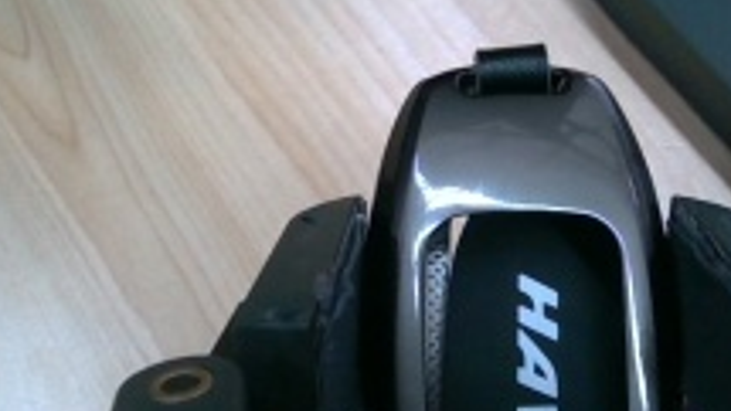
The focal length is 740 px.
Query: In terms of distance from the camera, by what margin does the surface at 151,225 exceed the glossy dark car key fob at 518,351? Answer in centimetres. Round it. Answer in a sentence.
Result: The depth of the surface at 151,225 exceeds that of the glossy dark car key fob at 518,351 by 16cm.
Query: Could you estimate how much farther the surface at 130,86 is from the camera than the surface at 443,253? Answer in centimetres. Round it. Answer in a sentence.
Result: Measured from the camera, the surface at 130,86 sits behind the surface at 443,253 by 18cm.
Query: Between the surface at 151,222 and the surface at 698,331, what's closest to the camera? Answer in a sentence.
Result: Between the surface at 151,222 and the surface at 698,331, the one that comes first in depth is the surface at 698,331.
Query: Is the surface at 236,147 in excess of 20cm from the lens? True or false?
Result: True.
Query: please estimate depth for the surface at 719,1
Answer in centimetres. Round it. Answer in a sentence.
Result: The scene depth at the surface at 719,1 is 22cm.
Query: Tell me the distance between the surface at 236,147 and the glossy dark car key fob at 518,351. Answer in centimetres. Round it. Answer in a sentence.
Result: The direct distance between the surface at 236,147 and the glossy dark car key fob at 518,351 works out to 18cm.
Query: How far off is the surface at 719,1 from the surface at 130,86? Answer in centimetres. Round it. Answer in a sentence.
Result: The distance of the surface at 130,86 from the surface at 719,1 is about 19cm.
